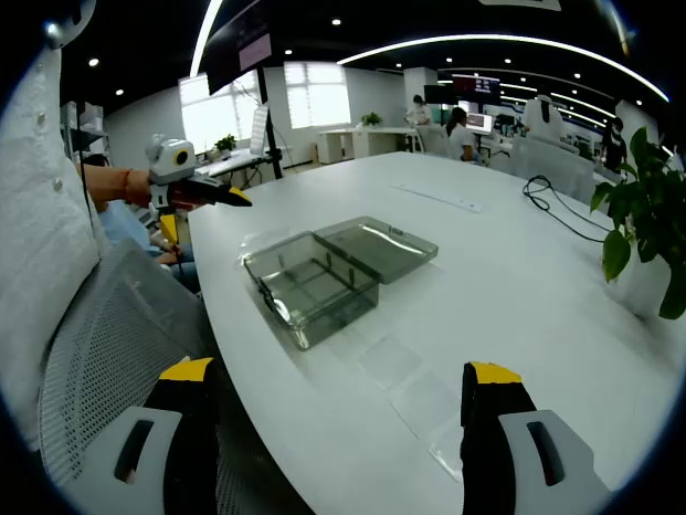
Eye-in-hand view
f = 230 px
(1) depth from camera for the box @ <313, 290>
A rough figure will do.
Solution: Around 0.32m.
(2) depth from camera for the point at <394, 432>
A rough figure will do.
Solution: Around 0.15m.
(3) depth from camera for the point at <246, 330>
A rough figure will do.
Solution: Around 0.26m.
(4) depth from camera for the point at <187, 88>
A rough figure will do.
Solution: Around 3.03m.
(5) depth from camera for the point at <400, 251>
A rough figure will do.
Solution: Around 0.34m.
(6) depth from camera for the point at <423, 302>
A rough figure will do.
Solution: Around 0.28m.
